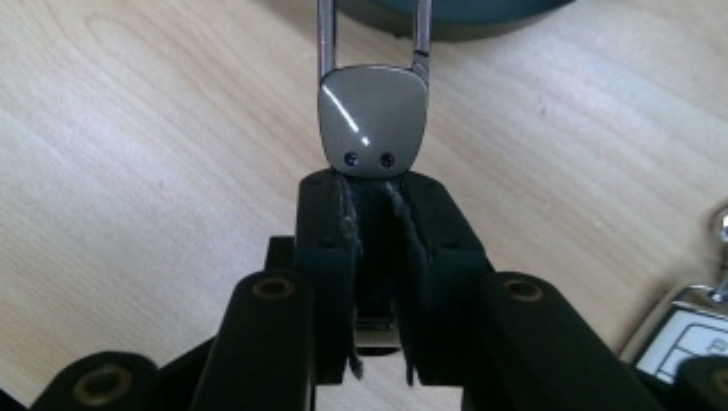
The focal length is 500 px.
Does the surface at x=389, y=126 lie farther from the camera than the table seen at x=74, y=126?
Answer:
No
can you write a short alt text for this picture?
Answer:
a black gripper holds a shiny metal piece above a wooden surface, with a key fob off to the right.
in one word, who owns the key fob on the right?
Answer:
unknown
Which one is more distant from the lens: the surface at x=496, y=359 or the surface at x=487, y=142?
Answer:
The surface at x=487, y=142
Which of these two is further from the camera: the surface at x=473, y=81, the surface at x=354, y=158?
Answer:
The surface at x=473, y=81
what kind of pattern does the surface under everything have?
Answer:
light wood grain
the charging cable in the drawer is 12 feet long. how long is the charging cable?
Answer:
12 feet
